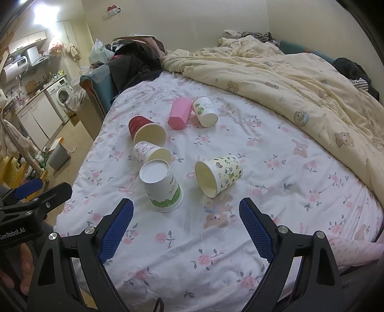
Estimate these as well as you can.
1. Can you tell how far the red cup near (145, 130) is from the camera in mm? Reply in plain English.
The z-distance from the camera to the red cup near (145, 130) is 329 mm.
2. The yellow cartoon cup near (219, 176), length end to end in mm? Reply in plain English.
The longest side of the yellow cartoon cup near (219, 176) is approximately 89 mm.
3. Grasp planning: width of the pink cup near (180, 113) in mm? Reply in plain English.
To fit around the pink cup near (180, 113), the fingers should spread 59 mm.
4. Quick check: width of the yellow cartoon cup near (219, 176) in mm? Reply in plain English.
To grasp the yellow cartoon cup near (219, 176), the gripper must open about 59 mm.
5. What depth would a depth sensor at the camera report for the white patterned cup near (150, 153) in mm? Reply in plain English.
The camera sees the white patterned cup near (150, 153) at a depth of 281 mm.
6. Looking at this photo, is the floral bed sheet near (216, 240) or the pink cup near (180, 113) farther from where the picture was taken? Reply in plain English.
Seen from the camera, of the floral bed sheet near (216, 240) and the pink cup near (180, 113) the further one is the pink cup.
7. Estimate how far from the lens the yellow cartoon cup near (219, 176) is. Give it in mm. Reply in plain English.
The depth of the yellow cartoon cup near (219, 176) is 236 mm.
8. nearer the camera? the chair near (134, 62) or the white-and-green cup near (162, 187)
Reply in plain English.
Comparing the chair near (134, 62) and the white-and-green cup near (162, 187), the smaller distance from the camera belongs to the white-and-green cup.
